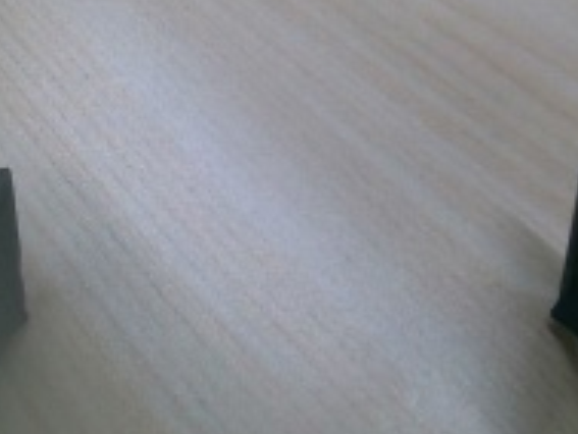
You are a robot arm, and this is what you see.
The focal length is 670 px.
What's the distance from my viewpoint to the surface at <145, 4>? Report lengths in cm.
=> 12.5
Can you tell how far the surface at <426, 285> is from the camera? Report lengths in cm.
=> 10.6
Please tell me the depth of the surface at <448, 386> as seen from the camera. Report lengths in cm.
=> 10.0
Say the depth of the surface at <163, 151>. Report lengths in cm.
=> 11.2
